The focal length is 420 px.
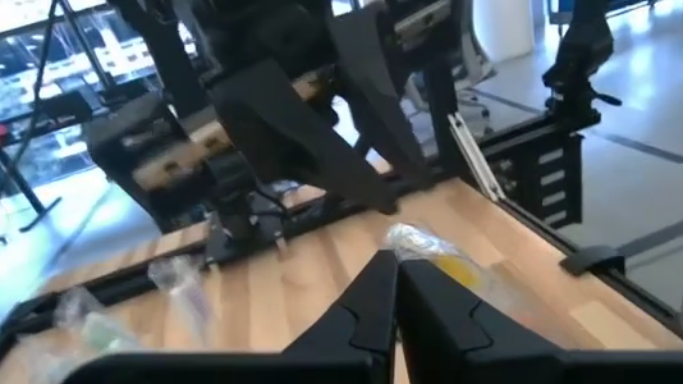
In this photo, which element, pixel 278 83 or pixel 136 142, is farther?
pixel 136 142

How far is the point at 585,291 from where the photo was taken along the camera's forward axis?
15.58 inches

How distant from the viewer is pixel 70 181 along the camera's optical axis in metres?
4.186

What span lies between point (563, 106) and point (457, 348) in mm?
758

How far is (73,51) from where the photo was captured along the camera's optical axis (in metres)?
3.875

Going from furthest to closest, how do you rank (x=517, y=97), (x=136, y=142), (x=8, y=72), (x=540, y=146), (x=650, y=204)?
(x=8, y=72), (x=517, y=97), (x=650, y=204), (x=540, y=146), (x=136, y=142)

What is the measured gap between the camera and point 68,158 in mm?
4031

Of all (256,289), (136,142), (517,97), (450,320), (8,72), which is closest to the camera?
(450,320)

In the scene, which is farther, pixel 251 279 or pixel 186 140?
pixel 251 279

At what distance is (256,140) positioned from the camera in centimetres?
17.6

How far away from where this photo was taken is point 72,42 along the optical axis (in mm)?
3852

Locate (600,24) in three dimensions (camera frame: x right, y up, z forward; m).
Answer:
(0.403, 0.260, 0.621)

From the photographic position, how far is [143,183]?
189 mm

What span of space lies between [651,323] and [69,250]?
3478 mm

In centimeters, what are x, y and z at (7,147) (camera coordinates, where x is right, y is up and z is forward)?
(-298.8, 39.4, 381.2)

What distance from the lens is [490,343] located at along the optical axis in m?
0.059

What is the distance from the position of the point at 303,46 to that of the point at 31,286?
3.212 m

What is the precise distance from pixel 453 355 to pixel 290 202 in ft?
2.262

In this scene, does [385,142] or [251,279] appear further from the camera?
[251,279]

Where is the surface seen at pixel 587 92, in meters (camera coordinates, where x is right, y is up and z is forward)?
(0.417, 0.168, 0.678)

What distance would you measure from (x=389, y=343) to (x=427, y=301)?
0.65 inches

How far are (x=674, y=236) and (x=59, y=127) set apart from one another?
450.4 cm

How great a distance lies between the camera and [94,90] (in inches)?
153.75
